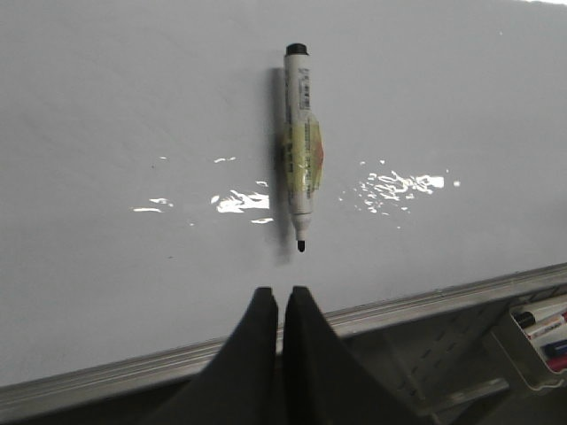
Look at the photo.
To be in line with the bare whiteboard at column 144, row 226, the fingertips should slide 8 centimetres to the left.
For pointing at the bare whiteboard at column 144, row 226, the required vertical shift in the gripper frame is down.
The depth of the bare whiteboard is 26 centimetres.
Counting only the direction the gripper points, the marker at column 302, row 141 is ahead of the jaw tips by 17 centimetres.
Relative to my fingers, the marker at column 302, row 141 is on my right.
